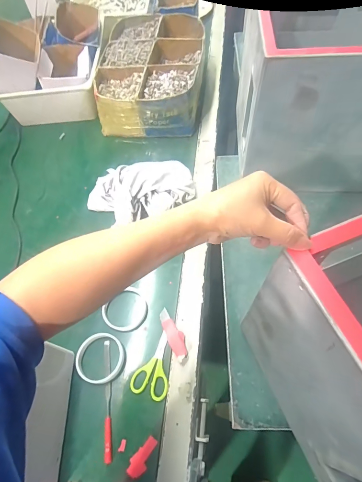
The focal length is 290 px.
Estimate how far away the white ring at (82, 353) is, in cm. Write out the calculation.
Edges: (100, 332), (100, 385)
Actual size ≈ 9.4 cm
Apparent size = 385 - 332 = 53 px
Distance = focal length × actual size / apparent size = 290 × 9.4 / 53 = 51.4 cm
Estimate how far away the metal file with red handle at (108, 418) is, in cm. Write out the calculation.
Edges: (108, 340), (108, 464)
Actual size ≈ 21.2 cm
Apparent size = 464 - 340 = 124 px
Distance = focal length × actual size / apparent size = 290 × 21.2 / 124 = 49.6 cm
